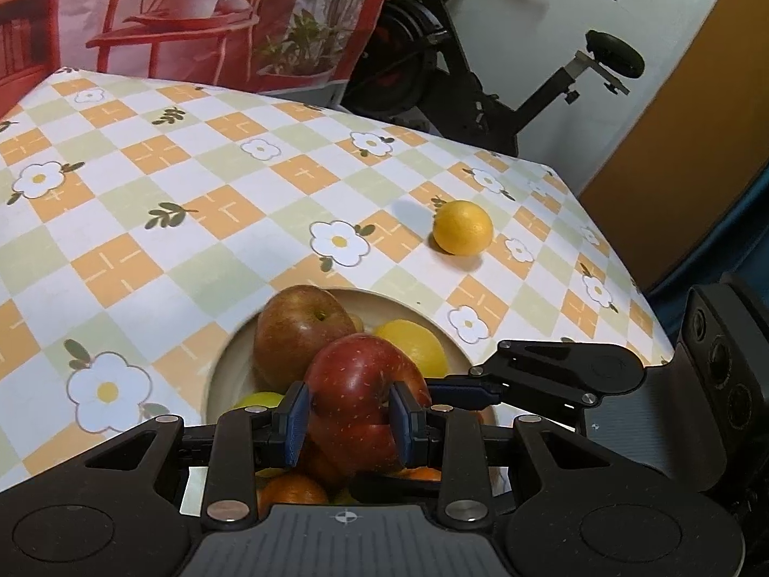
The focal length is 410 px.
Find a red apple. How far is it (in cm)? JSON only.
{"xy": [366, 401], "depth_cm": 15.3}
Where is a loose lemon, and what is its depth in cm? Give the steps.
Location: (463, 228)
Endpoints: (459, 256), (468, 200)
Apparent size = √((468 − 459)² + (256 − 200)²) = 57 px
Actual size ≈ 5.5 cm
Distance from the camera = focal length × actual size / apparent size = 410 × 5.5 / 57 = 39.6 cm
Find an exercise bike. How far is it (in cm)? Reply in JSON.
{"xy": [463, 65], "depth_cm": 113.3}
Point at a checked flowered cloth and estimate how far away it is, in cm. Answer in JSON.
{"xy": [138, 212], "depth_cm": 30.1}
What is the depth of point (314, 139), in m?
0.45
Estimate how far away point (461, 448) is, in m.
0.08
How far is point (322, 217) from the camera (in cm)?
37.0
